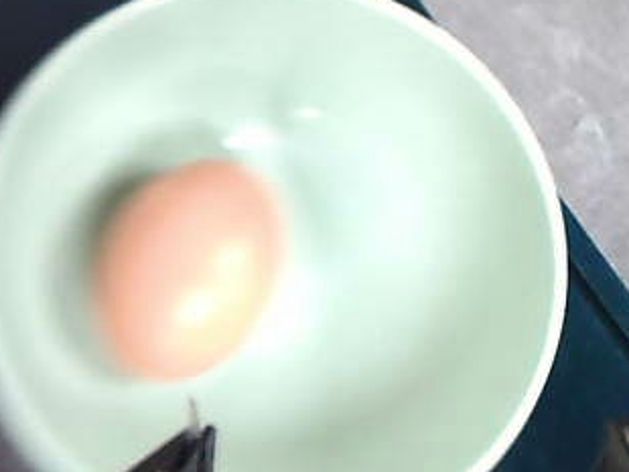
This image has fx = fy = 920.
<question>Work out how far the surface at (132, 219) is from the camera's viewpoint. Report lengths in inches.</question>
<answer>Roughly 9.7 in from the viewpoint.</answer>
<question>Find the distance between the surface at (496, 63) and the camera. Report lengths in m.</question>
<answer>The surface at (496, 63) sits about 0.295 m away.</answer>
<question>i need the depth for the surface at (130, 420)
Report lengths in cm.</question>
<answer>Depth: 22.8 cm.</answer>
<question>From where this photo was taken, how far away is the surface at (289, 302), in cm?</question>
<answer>The camera is 27.0 cm from the surface at (289, 302).</answer>
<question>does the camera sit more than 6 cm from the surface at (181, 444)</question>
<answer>yes</answer>
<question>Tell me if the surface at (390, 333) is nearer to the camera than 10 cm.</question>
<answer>no</answer>
